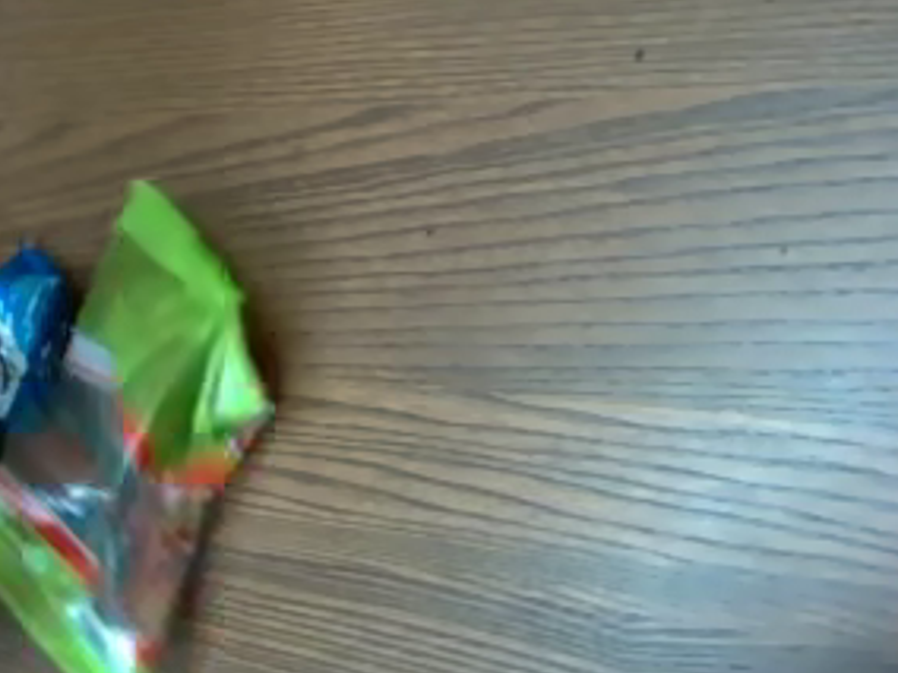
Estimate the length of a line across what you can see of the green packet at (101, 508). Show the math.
True span ≈ 16.6 cm
Edge pixels: (26, 629), (239, 289)
Span in pixels = √((239 - 26)² + (629 - 289)²) = 401 px
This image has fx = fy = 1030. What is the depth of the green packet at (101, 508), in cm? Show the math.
Distance from the camera = focal length × true span / span in pixels = 1030 × 16.6 / 401 = 42.6 cm
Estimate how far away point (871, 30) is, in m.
0.374
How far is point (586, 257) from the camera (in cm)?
39.7
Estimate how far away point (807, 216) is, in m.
0.367
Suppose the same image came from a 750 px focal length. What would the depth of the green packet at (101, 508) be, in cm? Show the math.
Distance from the camera = focal length × true span / span in pixels = 750 × 16.6 / 401 = 31.0 cm
